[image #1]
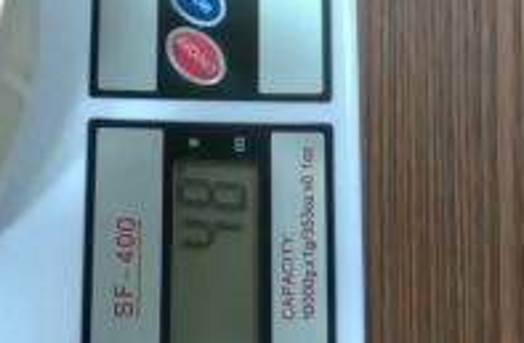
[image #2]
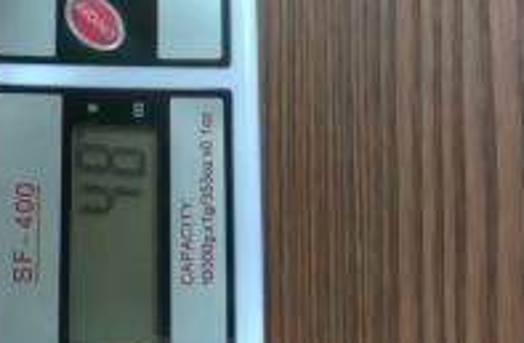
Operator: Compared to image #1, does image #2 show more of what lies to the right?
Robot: yes
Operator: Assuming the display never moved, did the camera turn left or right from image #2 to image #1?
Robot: left
